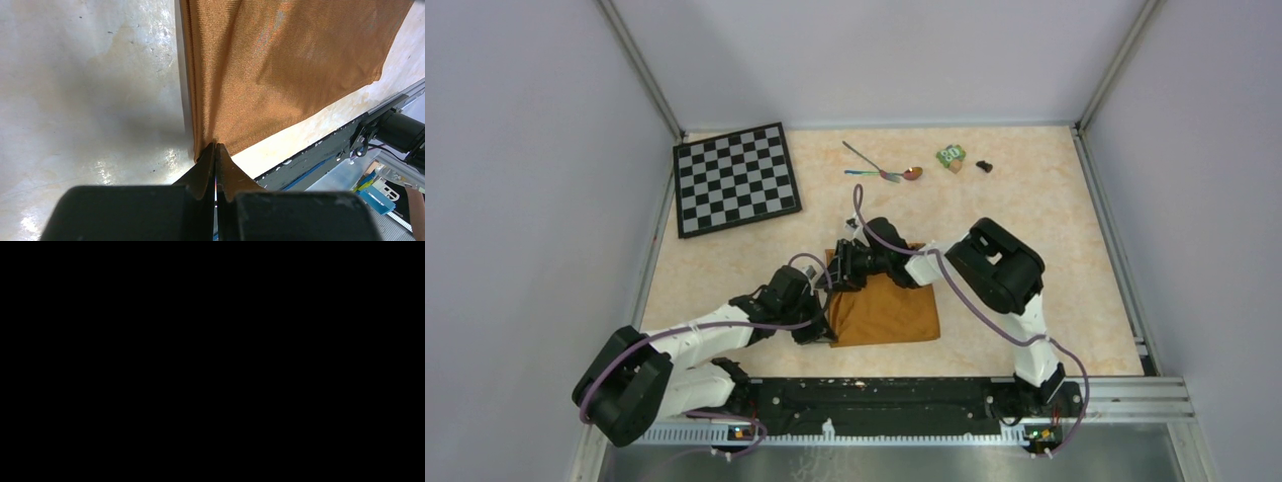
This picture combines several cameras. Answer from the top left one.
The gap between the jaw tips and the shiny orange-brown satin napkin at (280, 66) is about 7.2 centimetres.
